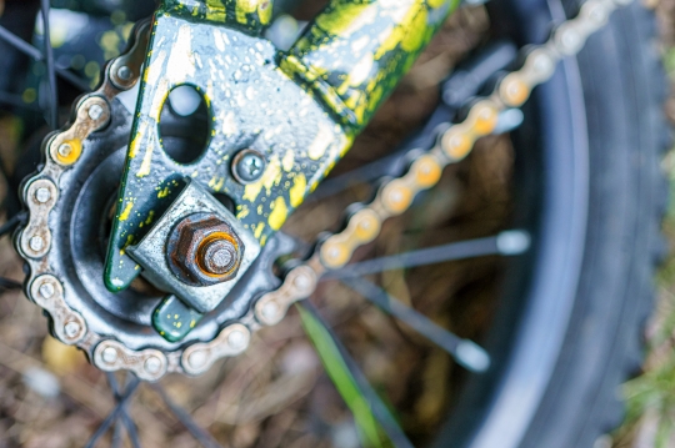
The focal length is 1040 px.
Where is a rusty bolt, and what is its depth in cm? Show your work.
Location: (204, 250)
Opposite edges: (168, 241), (240, 260)
Span in pixels = √((240 - 168)² + (260 - 241)²) = 74 px
Actual span ≈ 1.7 cm
Depth = focal length · actual span / span in pixels = 1040 · 1.7 / 74 = 23.9 cm
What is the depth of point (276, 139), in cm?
24.6
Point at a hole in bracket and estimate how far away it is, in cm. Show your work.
Location: (184, 125)
Opposite edges: (184, 164), (185, 85)
Span in pixels = √((185 - 184)² + (164 - 85)²) = 79 px
Actual span ≈ 2.0 cm
Depth = focal length · actual span / span in pixels = 1040 · 2.0 / 79 = 26.3 cm
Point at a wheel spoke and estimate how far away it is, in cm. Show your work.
Location: (439, 255)
Opposite edges: (321, 277), (529, 237)
Span in pixels = √((529 - 321)² + (277 - 237)²) = 212 px
Actual span ≈ 6.9 cm
Depth = focal length · actual span / span in pixels = 1040 · 6.9 / 212 = 33.8 cm
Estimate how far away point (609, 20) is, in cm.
29.8
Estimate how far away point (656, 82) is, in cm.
30.7
